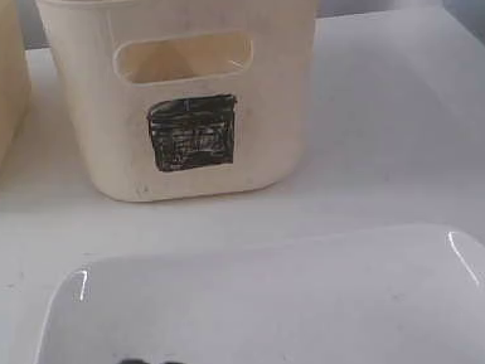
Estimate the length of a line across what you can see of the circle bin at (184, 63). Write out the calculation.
Physical size ≈ 15.8 cm
Edge pixels: (63, 80), (308, 80)
Size in pixels = 308 − 63 = 245 px
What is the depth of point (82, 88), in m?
0.40
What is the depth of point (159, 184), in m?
0.45
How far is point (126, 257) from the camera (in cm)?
40.0
